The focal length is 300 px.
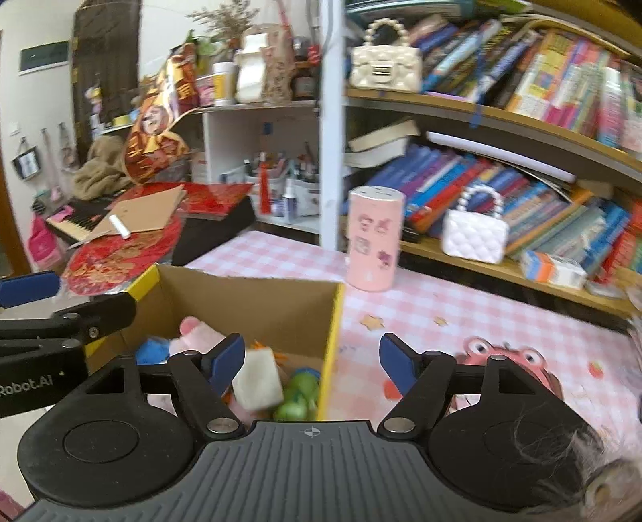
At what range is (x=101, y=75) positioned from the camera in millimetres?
1236

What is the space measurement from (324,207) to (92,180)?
90.1 centimetres

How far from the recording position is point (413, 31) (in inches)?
15.63

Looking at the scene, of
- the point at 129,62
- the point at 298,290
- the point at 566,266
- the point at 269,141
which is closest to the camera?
the point at 298,290

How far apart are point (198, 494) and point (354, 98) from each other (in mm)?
622

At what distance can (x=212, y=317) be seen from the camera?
36.8cm

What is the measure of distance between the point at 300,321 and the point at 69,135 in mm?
2535

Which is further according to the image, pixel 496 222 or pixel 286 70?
pixel 286 70

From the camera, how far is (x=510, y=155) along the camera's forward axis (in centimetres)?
43.1

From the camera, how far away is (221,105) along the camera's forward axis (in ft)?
2.26

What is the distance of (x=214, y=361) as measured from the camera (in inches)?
3.90

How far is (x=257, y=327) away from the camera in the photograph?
36.1cm

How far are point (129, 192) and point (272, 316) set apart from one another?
80.4 cm

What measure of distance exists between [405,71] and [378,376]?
477 millimetres

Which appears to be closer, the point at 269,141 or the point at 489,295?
the point at 489,295

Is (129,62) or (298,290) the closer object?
(298,290)

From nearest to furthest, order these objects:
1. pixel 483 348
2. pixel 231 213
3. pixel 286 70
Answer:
pixel 483 348 → pixel 286 70 → pixel 231 213

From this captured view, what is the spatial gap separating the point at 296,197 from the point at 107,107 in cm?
154.7

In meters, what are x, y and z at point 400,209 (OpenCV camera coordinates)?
(0.137, -0.089, 0.441)

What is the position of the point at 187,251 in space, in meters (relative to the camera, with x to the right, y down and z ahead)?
(-0.261, -0.033, 0.594)

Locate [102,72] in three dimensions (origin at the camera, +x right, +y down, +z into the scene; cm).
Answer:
(-130.3, -121.7, 122.0)

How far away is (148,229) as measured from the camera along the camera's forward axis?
0.64 m

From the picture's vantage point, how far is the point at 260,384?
0.825ft
